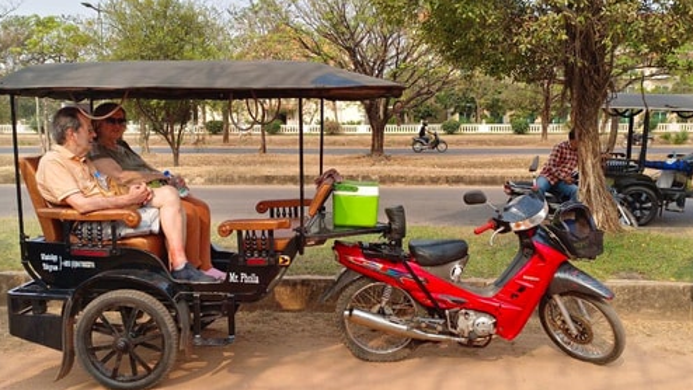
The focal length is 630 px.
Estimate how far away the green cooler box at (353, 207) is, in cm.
415.2
